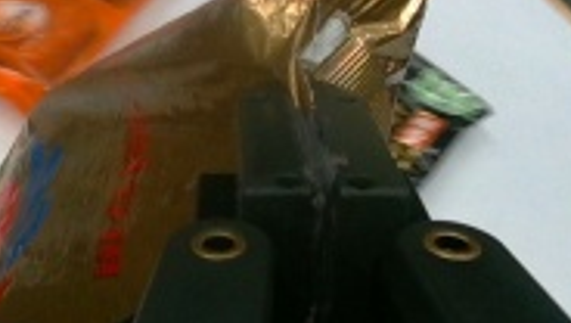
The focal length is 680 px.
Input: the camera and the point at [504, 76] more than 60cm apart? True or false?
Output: False
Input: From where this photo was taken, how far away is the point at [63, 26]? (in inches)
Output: Maybe 14.5in.
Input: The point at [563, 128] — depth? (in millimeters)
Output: The point at [563, 128] sits about 449mm away.
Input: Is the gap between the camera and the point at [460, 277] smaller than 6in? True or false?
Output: True
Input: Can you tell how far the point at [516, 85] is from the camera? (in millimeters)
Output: It's 461mm away.
